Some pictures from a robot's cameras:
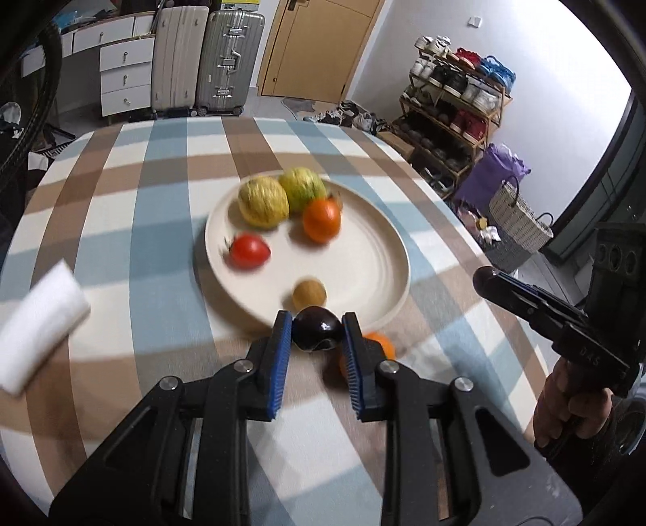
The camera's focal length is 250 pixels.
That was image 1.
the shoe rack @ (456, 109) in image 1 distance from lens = 129 centimeters
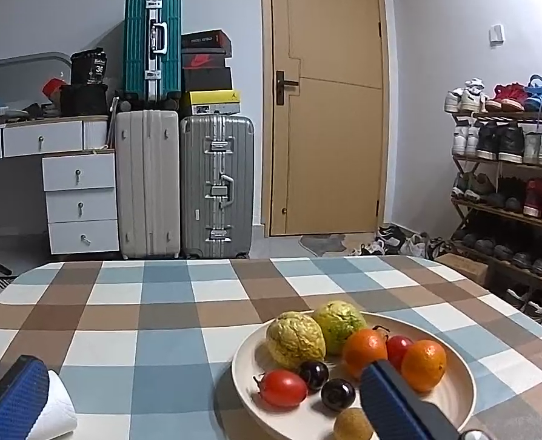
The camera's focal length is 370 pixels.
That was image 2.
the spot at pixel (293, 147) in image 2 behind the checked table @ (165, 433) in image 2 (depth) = 242 centimeters
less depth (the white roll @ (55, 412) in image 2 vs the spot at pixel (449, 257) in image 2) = the white roll @ (55, 412) in image 2
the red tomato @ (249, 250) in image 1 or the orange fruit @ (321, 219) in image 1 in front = the red tomato
